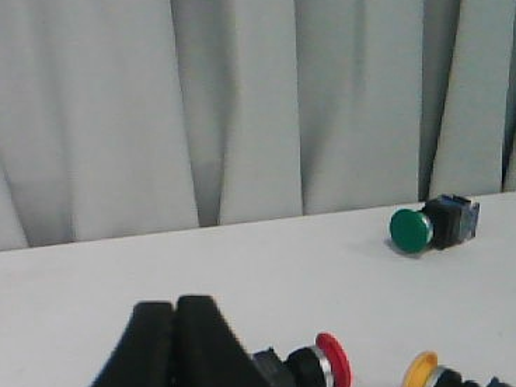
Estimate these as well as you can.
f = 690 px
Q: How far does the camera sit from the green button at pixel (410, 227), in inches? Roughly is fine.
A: 23
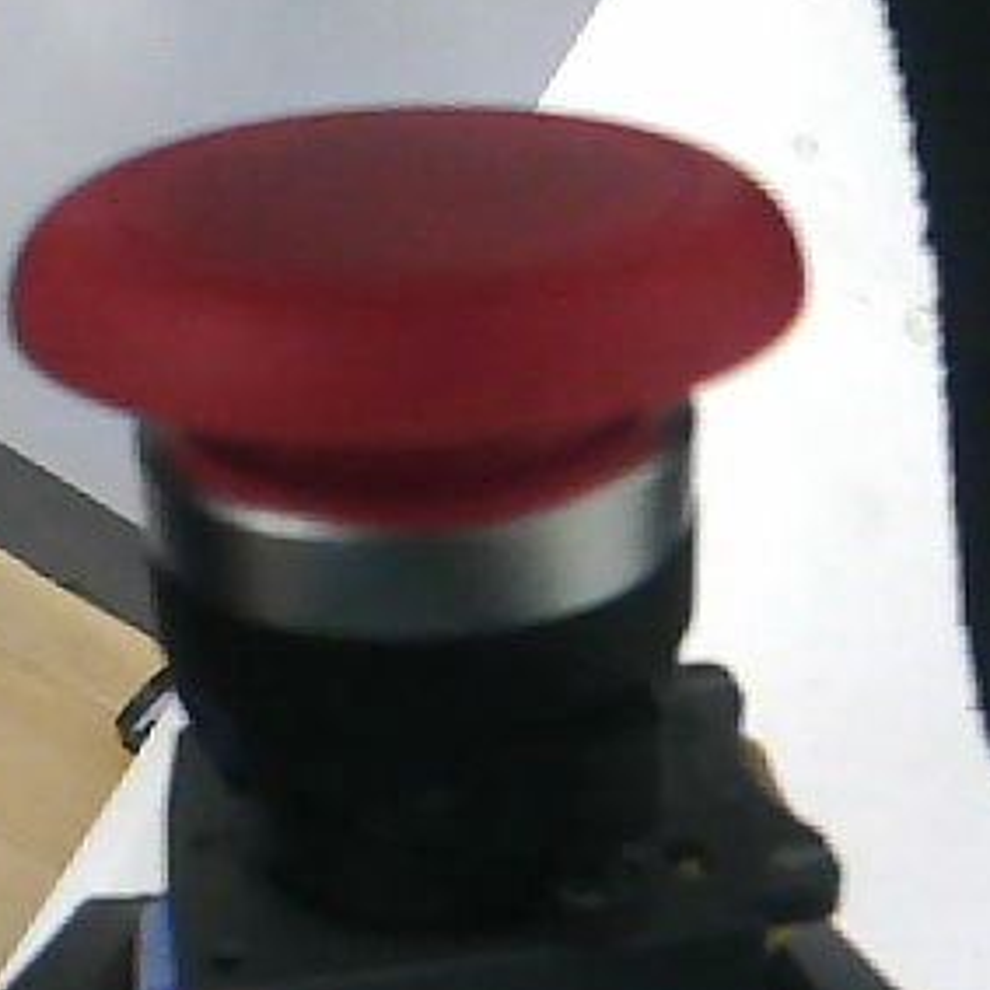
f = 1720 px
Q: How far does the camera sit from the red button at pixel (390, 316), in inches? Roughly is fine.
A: 3
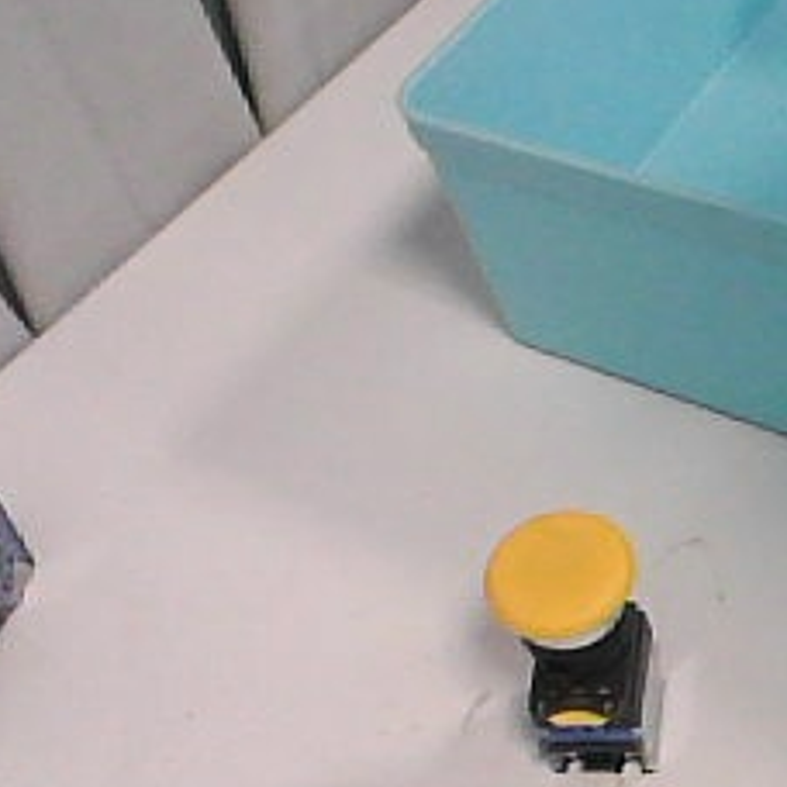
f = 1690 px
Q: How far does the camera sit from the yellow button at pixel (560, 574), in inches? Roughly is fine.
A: 16
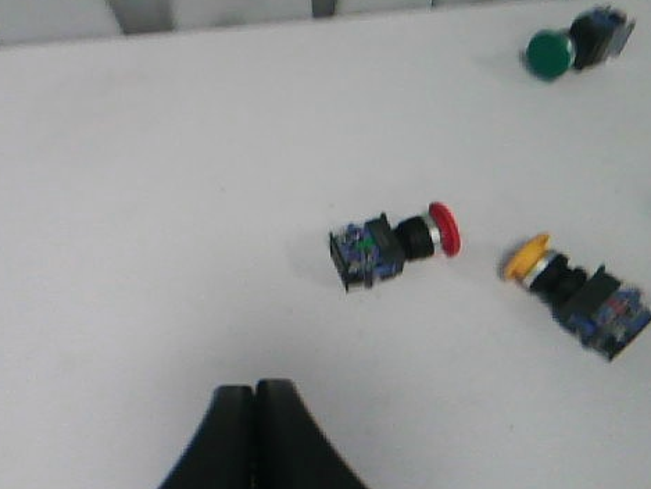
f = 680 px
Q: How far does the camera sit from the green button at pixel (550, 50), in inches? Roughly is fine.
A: 20
